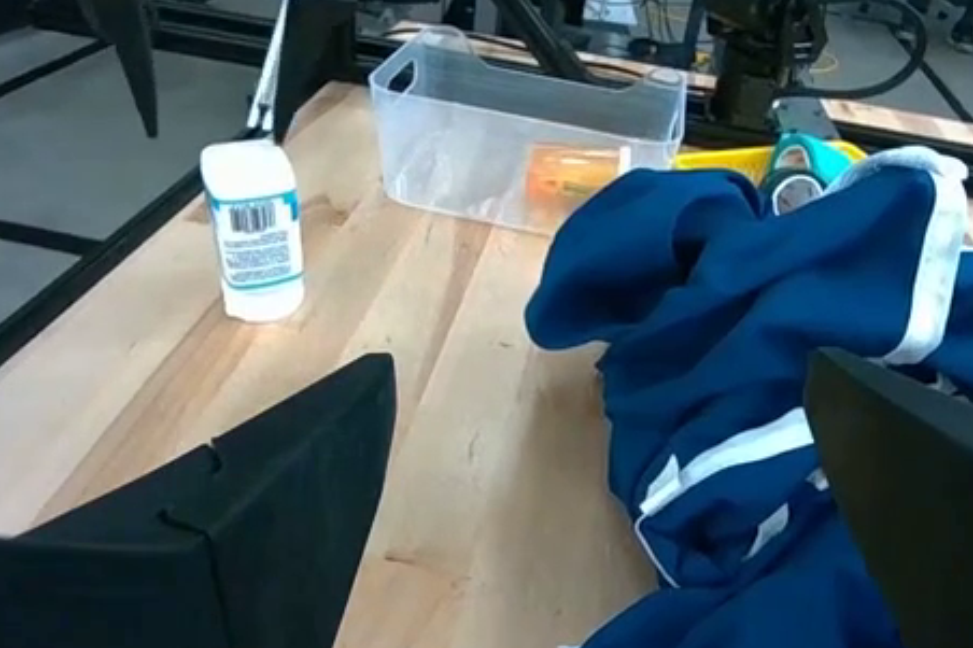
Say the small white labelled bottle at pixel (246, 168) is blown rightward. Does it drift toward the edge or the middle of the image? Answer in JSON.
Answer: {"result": "the middle"}
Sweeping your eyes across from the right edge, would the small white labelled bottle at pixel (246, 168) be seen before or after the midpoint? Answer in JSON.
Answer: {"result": "after"}
